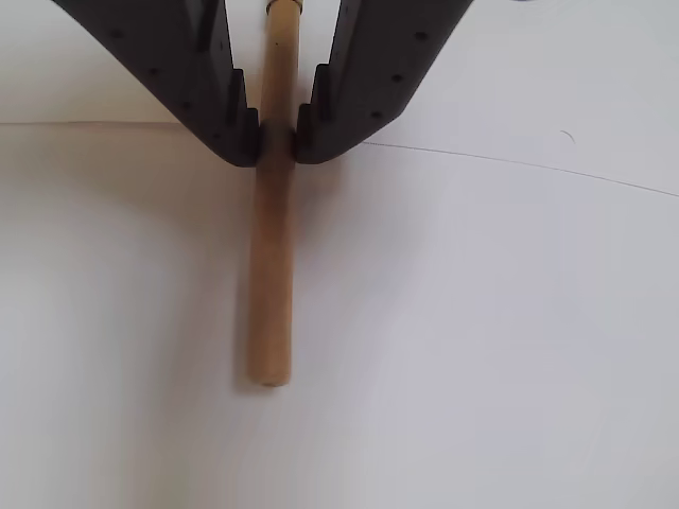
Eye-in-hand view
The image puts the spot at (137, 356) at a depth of 4 in.
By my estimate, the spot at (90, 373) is 3 in from the camera.
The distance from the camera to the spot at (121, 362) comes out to 4 in.
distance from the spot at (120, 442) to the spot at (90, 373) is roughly 1 in
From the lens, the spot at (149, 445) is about 3 in away.
